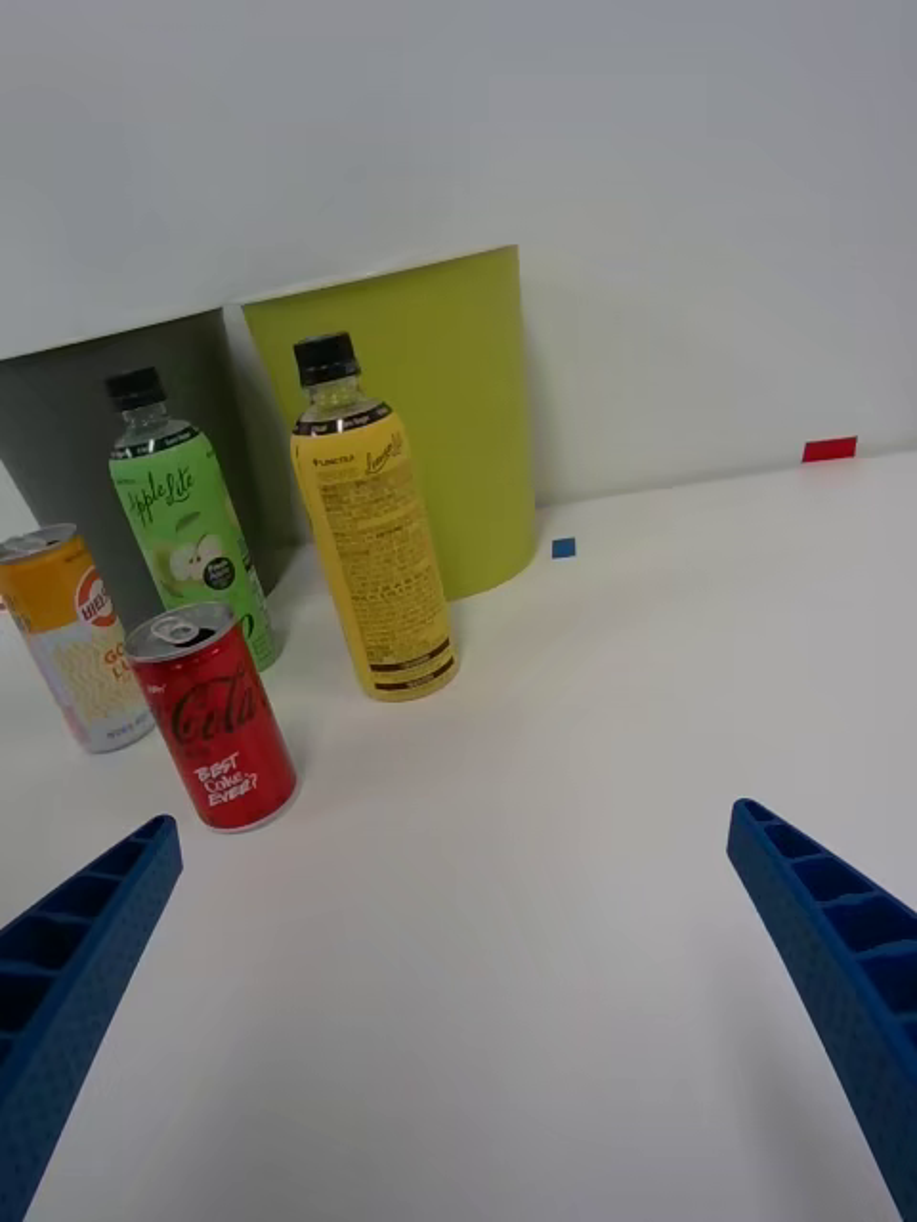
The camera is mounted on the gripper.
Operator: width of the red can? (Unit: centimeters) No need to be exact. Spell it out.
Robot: Five centimetres.
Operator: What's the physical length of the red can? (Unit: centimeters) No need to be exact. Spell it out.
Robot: Eleven centimetres.
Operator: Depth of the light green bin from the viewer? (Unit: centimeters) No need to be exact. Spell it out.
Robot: Forty-nine centimetres.
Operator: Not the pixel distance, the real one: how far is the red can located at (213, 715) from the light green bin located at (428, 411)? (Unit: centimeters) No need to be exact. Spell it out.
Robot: Twenty-five centimetres.
